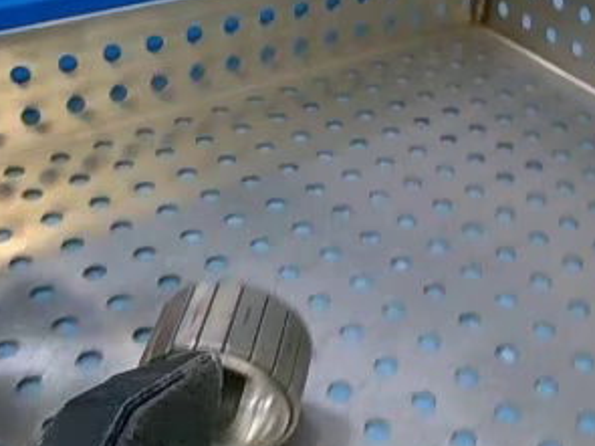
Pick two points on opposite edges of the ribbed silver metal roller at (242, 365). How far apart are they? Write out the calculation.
True span: about 3.9 cm
Endpoints: (180, 289), (294, 428)
Apparent span = sqrt((294 - 180)^2 + (428 - 289)^2) = 180 px
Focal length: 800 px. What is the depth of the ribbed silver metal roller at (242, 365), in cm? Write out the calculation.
Distance = focal length * true span / apparent span = 800 * 3.9 / 180 = 17.3 cm
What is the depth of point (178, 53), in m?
0.276
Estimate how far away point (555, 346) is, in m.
0.213
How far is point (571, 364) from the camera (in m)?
0.209
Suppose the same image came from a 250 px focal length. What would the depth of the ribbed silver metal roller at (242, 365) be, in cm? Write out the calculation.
Distance = focal length * true span / apparent span = 250 * 3.9 / 180 = 5.4 cm
